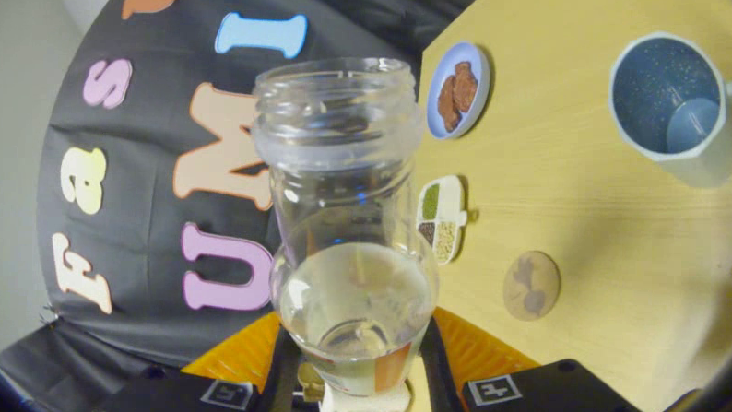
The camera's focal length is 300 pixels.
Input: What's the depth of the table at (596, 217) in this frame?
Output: about 21.2 cm
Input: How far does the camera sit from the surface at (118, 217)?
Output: about 68.5 cm
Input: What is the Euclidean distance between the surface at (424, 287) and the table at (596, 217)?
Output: about 21.7 cm
